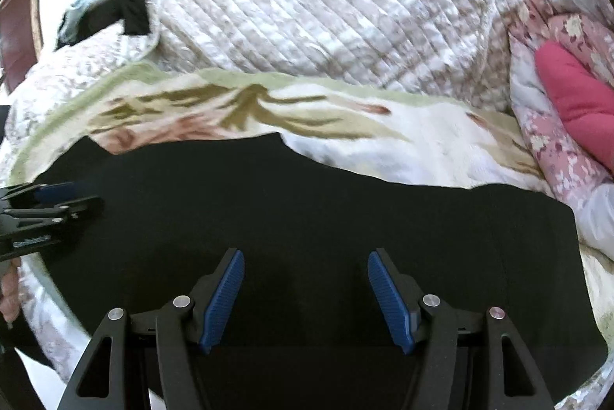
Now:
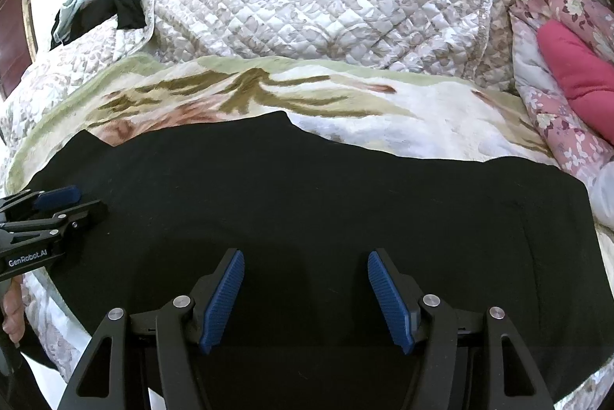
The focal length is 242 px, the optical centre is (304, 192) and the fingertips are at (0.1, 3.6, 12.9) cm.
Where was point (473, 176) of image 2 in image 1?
[458, 201]
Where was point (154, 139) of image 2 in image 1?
[155, 150]
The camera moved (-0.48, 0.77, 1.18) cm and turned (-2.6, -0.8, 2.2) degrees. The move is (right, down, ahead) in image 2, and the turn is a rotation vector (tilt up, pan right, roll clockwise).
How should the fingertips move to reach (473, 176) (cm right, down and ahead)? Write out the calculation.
In image 1: (458, 201)
Lens distortion: too large to triangulate
Depth by eye: about 14.4 cm
Right of the camera: about 12.3 cm
Down from the camera: about -1.1 cm
Offset = (right, down, depth) - fingertips = (12.3, -1.1, 14.4) - (0.1, 3.6, 12.9) = (12.2, -4.7, 1.5) cm
If I closed now, would that point be between the fingertips? no
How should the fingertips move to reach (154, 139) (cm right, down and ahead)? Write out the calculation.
In image 1: (155, 150)
Lens distortion: too large to triangulate
Depth by eye: about 20.7 cm
Right of the camera: about -15.2 cm
Down from the camera: about -5.4 cm
Offset = (right, down, depth) - fingertips = (-15.2, -5.4, 20.7) - (0.1, 3.6, 12.9) = (-15.3, -9.0, 7.8) cm
If I closed now, would that point be between the fingertips? no
